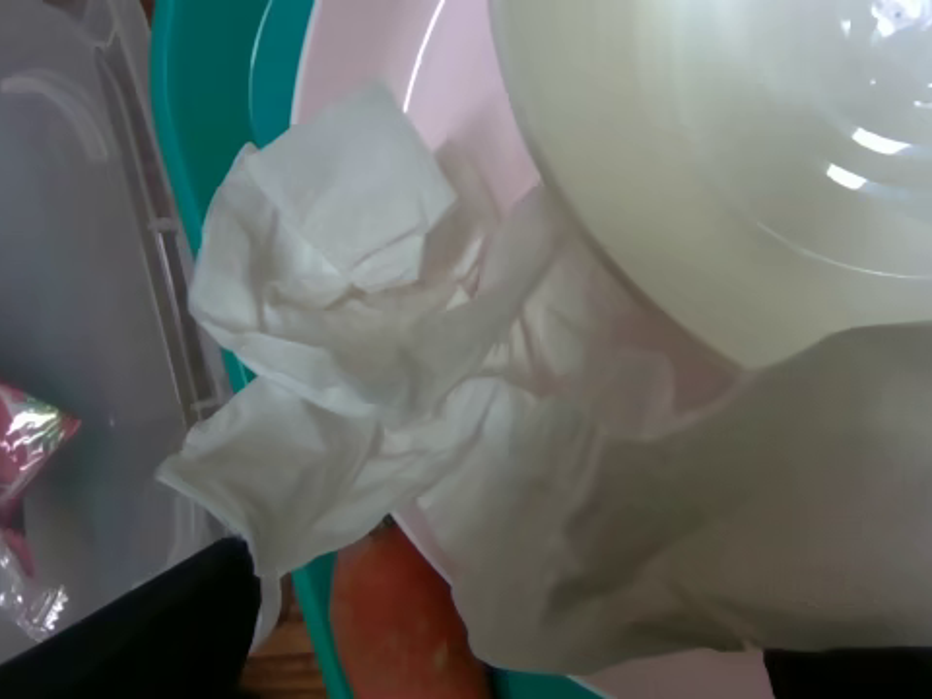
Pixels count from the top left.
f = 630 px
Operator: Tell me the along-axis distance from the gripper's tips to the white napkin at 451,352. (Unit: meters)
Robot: 0.013
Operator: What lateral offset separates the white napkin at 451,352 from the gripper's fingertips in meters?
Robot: 0.008 to the left
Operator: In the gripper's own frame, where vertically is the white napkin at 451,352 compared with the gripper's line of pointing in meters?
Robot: 0.031 up
